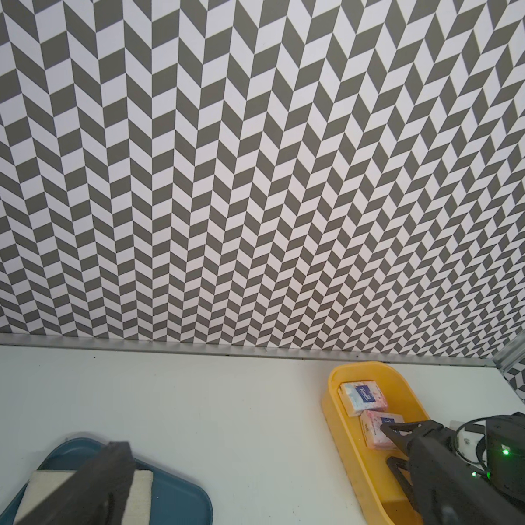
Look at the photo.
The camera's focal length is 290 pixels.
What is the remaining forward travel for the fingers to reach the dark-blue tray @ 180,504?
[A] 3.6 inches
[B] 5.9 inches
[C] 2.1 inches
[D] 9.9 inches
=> [B] 5.9 inches
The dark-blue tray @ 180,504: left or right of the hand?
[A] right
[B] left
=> [B] left
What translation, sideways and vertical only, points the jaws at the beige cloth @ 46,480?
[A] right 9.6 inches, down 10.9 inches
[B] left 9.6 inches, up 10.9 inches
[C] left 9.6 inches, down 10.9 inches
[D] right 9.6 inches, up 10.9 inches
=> [C] left 9.6 inches, down 10.9 inches
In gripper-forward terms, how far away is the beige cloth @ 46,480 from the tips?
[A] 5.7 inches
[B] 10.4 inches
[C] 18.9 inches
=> [A] 5.7 inches
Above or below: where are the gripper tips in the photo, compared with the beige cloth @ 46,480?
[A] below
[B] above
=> [B] above
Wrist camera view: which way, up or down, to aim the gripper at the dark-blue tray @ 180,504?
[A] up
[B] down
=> [B] down
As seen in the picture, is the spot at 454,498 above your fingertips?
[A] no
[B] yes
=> [A] no
